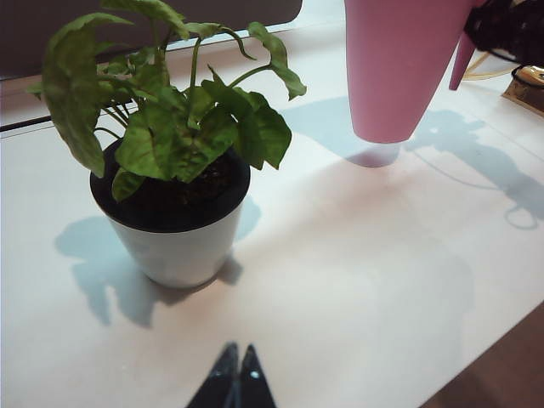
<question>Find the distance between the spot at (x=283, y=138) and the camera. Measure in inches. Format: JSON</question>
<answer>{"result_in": 10.7}</answer>
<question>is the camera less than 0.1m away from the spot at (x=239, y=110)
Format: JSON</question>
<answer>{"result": false}</answer>
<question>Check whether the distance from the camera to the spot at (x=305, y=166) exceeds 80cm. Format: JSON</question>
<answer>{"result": false}</answer>
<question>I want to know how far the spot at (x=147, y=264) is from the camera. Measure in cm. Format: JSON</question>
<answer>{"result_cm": 35.7}</answer>
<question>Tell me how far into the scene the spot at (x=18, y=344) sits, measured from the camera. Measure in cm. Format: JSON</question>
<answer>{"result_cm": 34.6}</answer>
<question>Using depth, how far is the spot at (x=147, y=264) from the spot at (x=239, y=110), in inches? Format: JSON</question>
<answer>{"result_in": 7.0}</answer>
